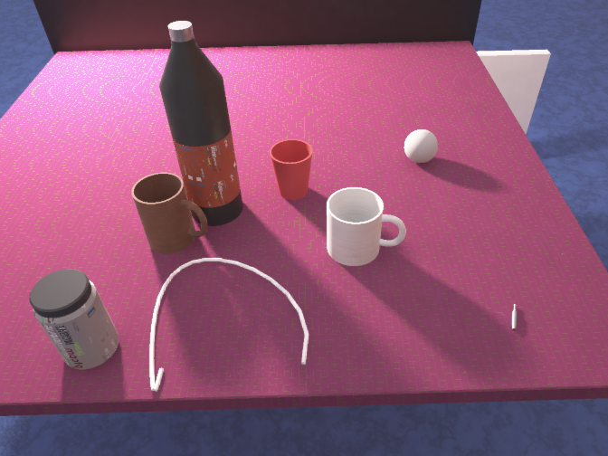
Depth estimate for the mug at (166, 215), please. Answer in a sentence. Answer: The mug at (166, 215) has a depth from the camera of 28.9 inches.
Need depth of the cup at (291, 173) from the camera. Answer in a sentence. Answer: The picture puts the cup at (291, 173) at a depth of 32.3 inches.
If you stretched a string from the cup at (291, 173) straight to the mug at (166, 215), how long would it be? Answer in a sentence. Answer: The vector from the cup at (291, 173) to the mug at (166, 215) has a length of 8.3 inches.
